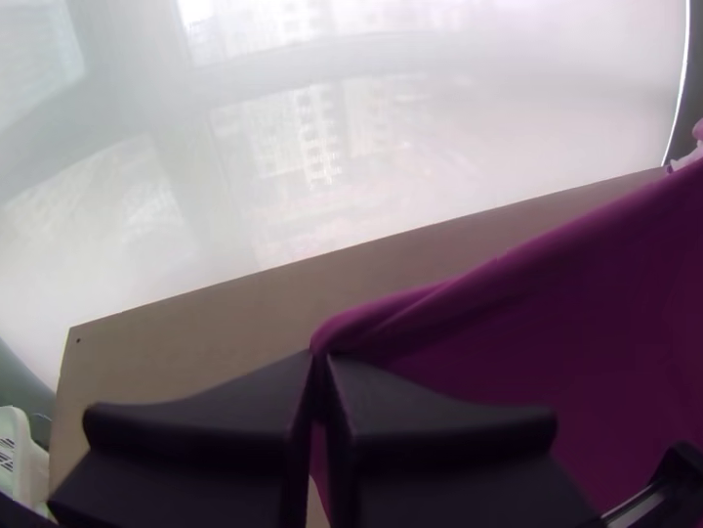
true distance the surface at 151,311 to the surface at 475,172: 51 cm
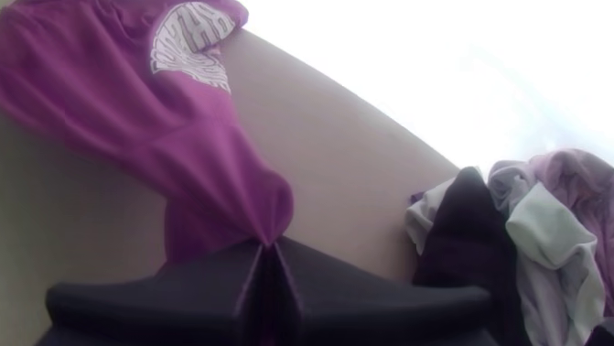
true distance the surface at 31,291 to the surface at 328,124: 40 cm
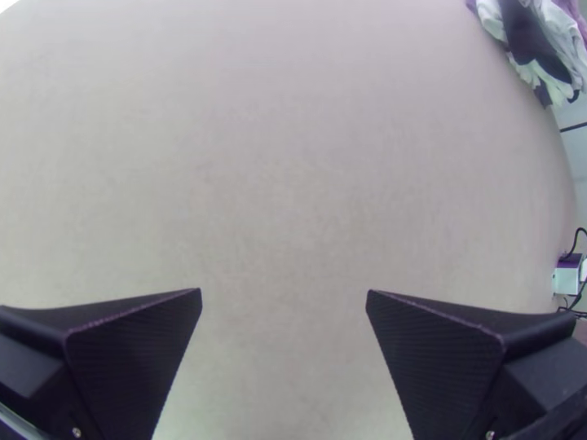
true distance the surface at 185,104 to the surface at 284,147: 8 cm
